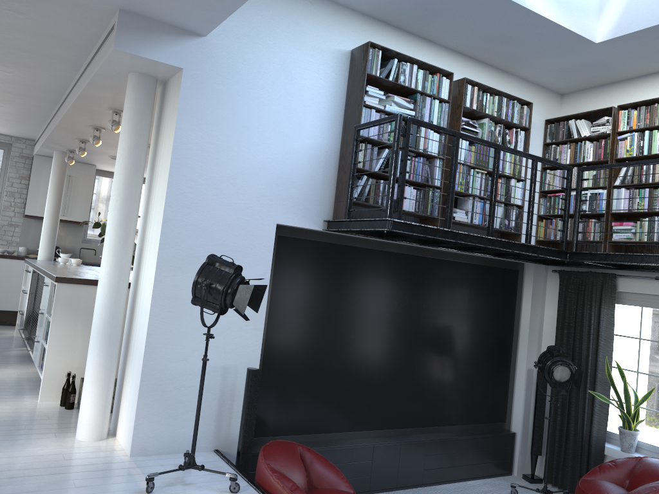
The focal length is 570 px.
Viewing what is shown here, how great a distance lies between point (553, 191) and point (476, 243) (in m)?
2.25

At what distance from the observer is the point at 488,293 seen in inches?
253

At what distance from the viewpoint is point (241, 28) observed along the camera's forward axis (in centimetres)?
476

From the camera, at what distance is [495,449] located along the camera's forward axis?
6.37 meters

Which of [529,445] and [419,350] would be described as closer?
[419,350]

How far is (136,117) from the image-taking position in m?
4.72

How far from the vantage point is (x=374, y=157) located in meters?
5.15

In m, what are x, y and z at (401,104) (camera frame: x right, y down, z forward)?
(0.67, -1.11, 5.31)

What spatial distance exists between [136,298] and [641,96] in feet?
18.1

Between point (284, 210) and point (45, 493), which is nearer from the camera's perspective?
point (45, 493)

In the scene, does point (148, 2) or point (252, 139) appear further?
point (252, 139)

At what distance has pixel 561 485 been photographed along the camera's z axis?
20.2ft

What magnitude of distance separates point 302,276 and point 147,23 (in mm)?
2458

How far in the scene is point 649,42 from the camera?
5.34 m

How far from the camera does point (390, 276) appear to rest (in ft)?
18.7

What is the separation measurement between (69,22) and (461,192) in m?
3.80

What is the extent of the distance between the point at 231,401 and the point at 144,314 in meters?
1.02

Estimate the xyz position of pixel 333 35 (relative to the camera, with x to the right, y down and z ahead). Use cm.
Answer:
(4, -173, 525)

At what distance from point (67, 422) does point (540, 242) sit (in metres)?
5.28

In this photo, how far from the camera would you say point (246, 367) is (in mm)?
4756

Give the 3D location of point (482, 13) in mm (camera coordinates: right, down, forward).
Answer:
(1382, -1901, 5136)

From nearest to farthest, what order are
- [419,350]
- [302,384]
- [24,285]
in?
[302,384] < [419,350] < [24,285]

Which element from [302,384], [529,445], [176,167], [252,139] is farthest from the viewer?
[529,445]
